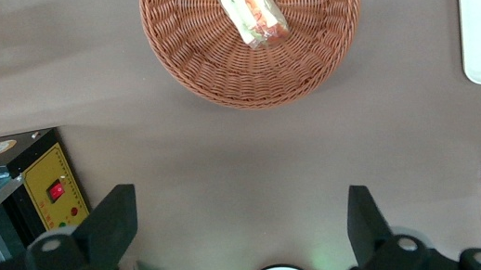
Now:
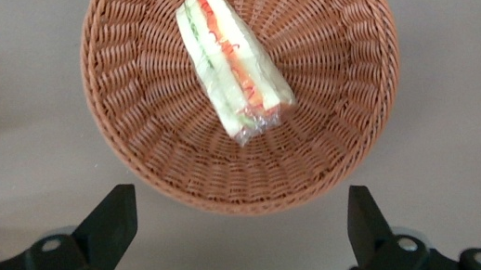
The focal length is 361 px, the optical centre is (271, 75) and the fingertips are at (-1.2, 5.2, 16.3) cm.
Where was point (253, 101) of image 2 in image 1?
[260, 21]
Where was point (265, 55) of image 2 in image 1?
out of view
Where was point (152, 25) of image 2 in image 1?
out of view
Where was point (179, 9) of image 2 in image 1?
out of view
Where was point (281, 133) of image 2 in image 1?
[278, 53]
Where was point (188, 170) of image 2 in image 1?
[212, 79]
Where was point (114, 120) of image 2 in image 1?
[161, 41]
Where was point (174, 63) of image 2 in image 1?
[202, 2]
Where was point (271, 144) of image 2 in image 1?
[271, 62]
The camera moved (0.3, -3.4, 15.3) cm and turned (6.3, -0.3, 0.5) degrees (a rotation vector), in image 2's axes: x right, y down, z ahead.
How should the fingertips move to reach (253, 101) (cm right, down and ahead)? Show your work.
In image 1: (260, 21)
Lens distortion: small
Corrected for the turn = (260, 21) rotated by (-6.3, 0.3, -0.5) degrees = (262, 61)
Shift in y = 61 − 101 = -40 px
Pixels from centre = 61 − 75 = -14 px
Depth = (focal length × move down − pixels from centre × move ahead) ÷ shift = (361 × (-3.4) − (-14) × 15.3) ÷ (-40) = (-1227.4 − (-214.2)) ÷ (-40) = -1013.2 ÷ (-40) = 25.3 cm
Right of the camera = (x − centre x) × depth ÷ focal length = (253 − 271) × 25.3 ÷ 361 = -1.3 cm
Down from the camera = (y − centre y) × depth ÷ focal length = (101 − 75) × 25.3 ÷ 361 = 1.8 cm
Offset = (right, down, depth) − fingertips = (-1.3, 1.8, 25.3) − (-1.2, 5.2, 16.3) = (-0.1, -3.4, 9.0) cm
Between the fingers? no
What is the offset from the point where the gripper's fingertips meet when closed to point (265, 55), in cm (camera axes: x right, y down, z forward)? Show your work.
In image 1: out of view, so can't triangulate
Depth by eye ≈ 30.2 cm
Right of the camera = (x − centre x) × depth ÷ focal length = (265 − 271) × 30.2 ÷ 361 = -0.5 cm
Down from the camera = (y − centre y) × depth ÷ focal length = (55 − 75) × 30.2 ÷ 361 = -1.7 cm
Offset = (right, down, depth) − fingertips = (-0.5, -1.7, 30.2) − (-1.2, 5.2, 16.3) = (0.7, -6.9, 13.9) cm
Between the fingers? no
